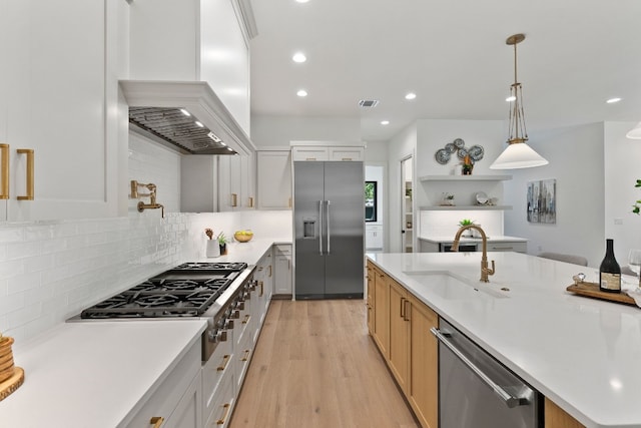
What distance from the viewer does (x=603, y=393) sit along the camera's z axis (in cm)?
81

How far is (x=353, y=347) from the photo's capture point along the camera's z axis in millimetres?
3135

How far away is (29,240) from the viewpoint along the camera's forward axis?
1.19m

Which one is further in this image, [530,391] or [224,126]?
[224,126]

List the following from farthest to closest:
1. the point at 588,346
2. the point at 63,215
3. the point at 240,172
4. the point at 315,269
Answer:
1. the point at 315,269
2. the point at 240,172
3. the point at 588,346
4. the point at 63,215

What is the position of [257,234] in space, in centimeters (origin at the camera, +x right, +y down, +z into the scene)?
(-103, 33, 532)

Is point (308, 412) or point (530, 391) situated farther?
point (308, 412)

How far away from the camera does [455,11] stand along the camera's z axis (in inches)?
100

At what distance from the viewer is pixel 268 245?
14.3 feet

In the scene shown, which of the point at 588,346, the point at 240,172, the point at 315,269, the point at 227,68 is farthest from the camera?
the point at 315,269

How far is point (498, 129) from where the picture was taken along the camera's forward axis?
5.63 meters

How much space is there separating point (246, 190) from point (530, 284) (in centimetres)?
337

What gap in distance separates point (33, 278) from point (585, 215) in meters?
7.63

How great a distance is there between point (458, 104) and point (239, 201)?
11.5 feet

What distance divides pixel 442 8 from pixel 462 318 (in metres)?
2.35

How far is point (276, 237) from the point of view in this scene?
210 inches

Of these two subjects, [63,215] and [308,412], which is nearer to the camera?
[63,215]

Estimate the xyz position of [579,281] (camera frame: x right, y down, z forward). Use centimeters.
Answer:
(139, 36, 173)

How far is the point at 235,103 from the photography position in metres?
2.25

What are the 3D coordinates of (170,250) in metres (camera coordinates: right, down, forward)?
(-1.15, 0.28, 2.47)

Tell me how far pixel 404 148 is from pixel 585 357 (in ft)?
18.0

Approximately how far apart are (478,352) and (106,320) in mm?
1518

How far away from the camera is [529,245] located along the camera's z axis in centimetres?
747
